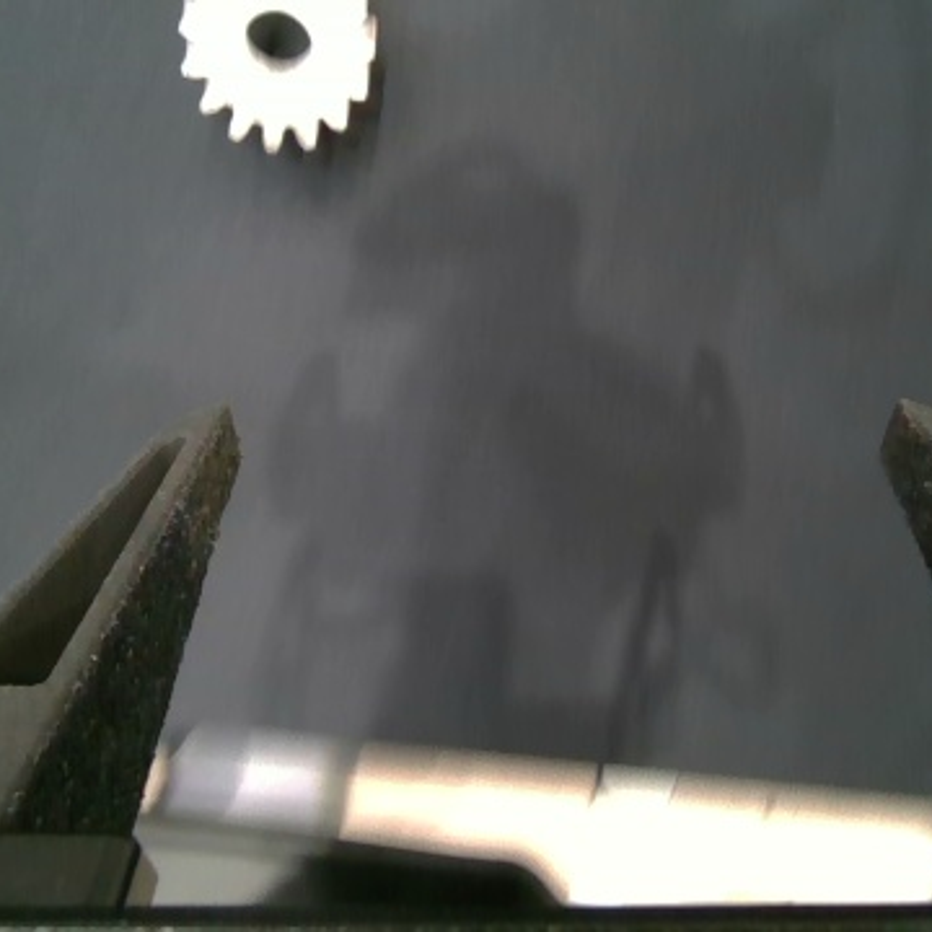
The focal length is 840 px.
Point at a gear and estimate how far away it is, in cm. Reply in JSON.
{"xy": [278, 55], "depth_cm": 19.9}
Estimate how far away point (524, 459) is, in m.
0.239
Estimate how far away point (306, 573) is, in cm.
24.9
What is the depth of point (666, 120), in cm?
21.2
